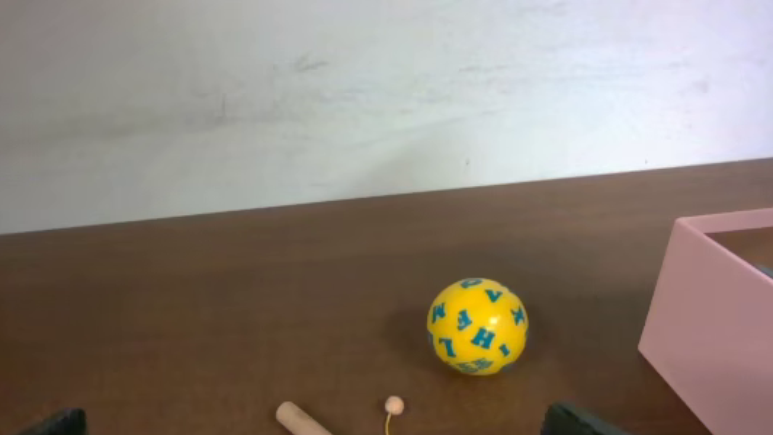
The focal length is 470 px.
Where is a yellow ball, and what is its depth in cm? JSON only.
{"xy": [475, 322], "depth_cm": 29.8}
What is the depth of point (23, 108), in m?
0.56
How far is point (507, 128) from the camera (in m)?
0.57
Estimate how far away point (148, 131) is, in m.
0.57
